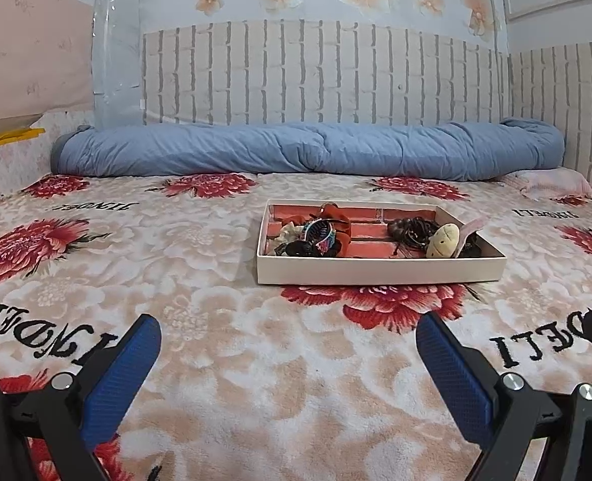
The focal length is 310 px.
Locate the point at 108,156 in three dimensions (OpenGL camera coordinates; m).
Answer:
(-0.633, 0.279, -0.894)

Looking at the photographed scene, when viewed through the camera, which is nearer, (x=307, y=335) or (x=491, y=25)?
(x=307, y=335)

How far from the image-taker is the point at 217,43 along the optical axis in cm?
114.4

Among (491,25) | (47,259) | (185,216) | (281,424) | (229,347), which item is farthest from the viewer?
(491,25)

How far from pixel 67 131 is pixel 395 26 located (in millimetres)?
1496

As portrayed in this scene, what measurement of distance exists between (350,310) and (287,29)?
1.290m

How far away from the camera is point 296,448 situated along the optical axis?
16.3cm

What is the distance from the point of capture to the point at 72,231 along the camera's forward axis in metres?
0.456

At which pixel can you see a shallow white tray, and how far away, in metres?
(380, 270), 0.342 metres

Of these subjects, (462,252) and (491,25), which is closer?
(462,252)

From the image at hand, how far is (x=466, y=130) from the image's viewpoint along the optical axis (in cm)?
96.8

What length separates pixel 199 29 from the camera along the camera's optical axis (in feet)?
3.645

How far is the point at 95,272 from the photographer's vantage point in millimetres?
342

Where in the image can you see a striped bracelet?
(320, 230)

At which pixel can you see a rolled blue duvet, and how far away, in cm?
(305,152), 92.4 cm

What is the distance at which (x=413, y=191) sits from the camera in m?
0.761

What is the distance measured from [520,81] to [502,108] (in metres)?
0.189

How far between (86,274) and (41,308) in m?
0.088

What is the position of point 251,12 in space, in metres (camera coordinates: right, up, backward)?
(-0.189, 0.994, -1.094)

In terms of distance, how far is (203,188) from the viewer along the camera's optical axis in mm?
747
